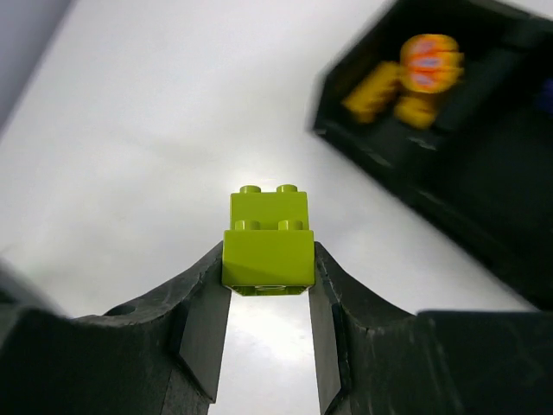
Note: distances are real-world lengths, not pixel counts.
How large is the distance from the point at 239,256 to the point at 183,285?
3.0 cm

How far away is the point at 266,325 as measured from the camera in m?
0.37

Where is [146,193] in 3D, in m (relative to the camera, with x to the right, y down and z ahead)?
(-0.195, -0.018, 0.483)

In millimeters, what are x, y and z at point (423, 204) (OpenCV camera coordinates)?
(125, -1, 301)

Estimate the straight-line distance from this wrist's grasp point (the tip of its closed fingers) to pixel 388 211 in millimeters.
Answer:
229

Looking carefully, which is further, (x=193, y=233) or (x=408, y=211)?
(x=193, y=233)

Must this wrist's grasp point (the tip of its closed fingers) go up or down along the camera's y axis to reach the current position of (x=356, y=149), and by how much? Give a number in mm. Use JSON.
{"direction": "up", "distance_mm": 76}

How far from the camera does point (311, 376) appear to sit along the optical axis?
1.099ft

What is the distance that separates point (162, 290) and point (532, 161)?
348 mm

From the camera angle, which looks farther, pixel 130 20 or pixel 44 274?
pixel 130 20

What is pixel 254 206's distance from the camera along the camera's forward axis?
0.14m

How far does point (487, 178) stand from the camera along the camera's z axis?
0.32m

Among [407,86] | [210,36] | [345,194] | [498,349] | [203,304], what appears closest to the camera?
[498,349]

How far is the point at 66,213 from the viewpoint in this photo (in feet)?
1.77

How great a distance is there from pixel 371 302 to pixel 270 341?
30.6cm

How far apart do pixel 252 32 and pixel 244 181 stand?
0.23 m

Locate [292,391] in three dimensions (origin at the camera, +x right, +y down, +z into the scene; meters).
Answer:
(0.009, 0.186, 0.338)

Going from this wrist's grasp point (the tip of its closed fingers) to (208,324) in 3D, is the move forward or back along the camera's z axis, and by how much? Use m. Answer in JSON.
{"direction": "back", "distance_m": 0.052}

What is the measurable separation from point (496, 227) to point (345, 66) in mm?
202

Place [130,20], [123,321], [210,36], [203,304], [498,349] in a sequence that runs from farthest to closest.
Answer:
[130,20] → [210,36] → [203,304] → [123,321] → [498,349]

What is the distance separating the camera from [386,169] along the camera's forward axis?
1.065 ft

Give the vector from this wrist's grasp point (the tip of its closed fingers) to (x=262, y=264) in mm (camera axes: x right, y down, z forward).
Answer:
(-2, 2, -32)

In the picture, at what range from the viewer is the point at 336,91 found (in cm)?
32.7

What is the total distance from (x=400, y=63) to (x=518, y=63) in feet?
0.34

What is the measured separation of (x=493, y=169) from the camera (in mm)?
320

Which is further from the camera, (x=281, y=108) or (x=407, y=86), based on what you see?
(x=281, y=108)

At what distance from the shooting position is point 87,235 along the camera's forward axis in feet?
1.66
